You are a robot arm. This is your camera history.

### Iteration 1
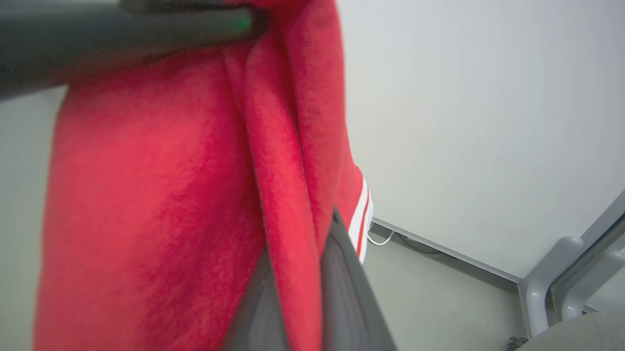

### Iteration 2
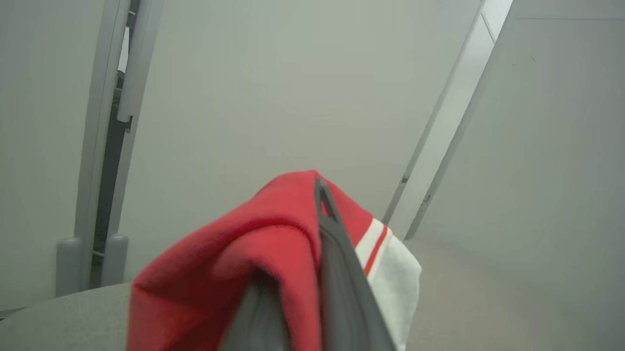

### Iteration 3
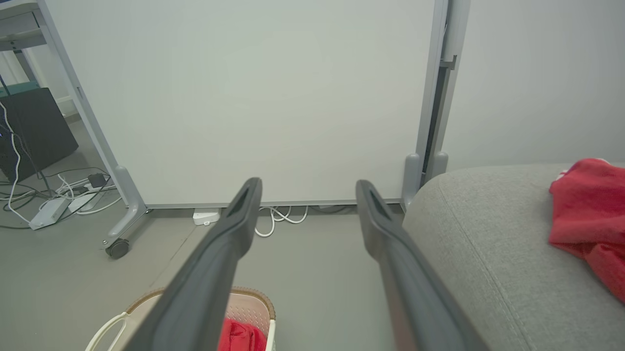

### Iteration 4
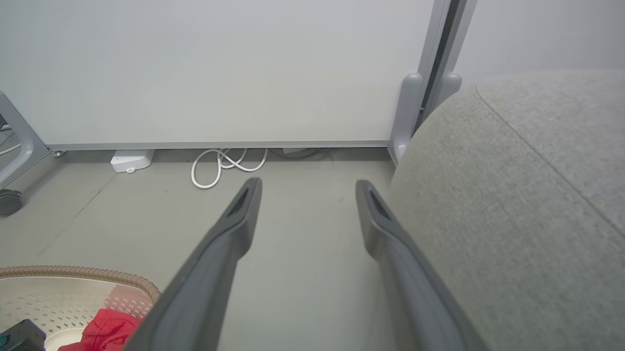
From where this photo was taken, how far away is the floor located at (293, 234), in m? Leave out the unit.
0.485

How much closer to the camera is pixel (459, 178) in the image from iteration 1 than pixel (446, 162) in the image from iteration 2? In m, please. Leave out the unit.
0.515

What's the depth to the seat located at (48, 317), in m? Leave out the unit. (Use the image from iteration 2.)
0.231

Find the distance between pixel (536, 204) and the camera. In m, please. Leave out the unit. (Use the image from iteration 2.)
0.799

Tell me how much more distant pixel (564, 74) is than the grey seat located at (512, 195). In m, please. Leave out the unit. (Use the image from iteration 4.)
0.052

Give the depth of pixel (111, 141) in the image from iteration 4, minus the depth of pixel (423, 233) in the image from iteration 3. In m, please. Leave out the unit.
0.235

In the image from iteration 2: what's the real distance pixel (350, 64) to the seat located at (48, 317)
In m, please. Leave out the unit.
0.765

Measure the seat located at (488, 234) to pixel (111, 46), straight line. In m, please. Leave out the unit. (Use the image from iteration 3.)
0.901

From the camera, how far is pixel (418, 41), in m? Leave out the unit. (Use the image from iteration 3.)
0.552

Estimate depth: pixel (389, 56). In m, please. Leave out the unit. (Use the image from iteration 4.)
0.455

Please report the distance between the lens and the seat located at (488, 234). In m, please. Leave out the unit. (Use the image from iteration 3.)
0.276

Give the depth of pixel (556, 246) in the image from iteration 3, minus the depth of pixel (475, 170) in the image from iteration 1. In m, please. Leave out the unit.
-0.275

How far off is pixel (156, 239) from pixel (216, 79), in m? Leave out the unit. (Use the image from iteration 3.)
0.591

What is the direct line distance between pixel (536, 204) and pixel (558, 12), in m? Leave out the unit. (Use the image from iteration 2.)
0.679

